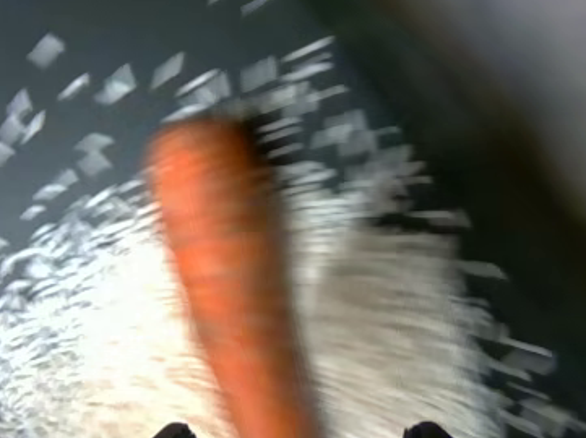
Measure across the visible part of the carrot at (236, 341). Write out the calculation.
Physical span ≈ 2.5 cm
Edge pixels: (203, 351), (292, 325)
Span in pixels = √((292 - 203)² + (351 - 325)²) = 93 px
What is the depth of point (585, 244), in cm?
14.8
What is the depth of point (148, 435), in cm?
16.3
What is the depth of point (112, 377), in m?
0.161
